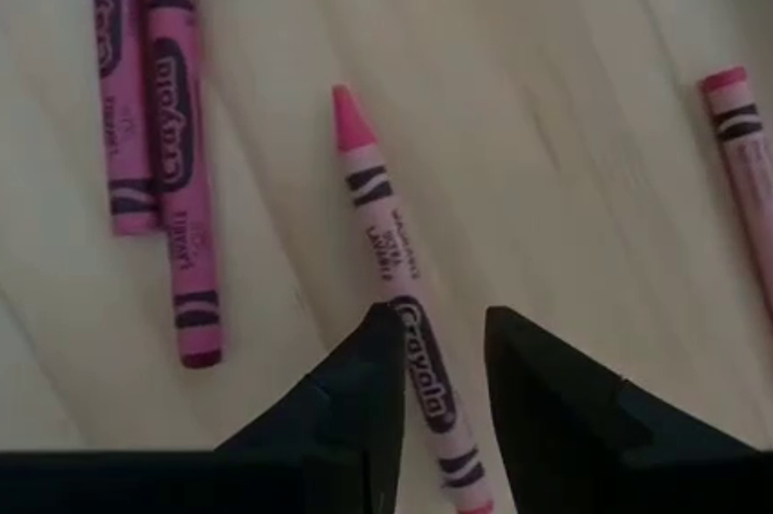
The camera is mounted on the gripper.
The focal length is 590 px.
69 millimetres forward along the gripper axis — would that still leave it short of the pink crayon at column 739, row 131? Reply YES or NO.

NO

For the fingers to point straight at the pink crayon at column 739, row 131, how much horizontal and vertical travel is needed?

68 millimetres to the right and 29 millimetres up

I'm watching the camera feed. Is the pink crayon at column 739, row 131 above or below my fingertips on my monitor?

above

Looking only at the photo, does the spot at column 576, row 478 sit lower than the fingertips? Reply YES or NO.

YES

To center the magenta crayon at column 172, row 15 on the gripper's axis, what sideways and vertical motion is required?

53 millimetres to the left and 54 millimetres up

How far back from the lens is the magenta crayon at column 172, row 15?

114 millimetres

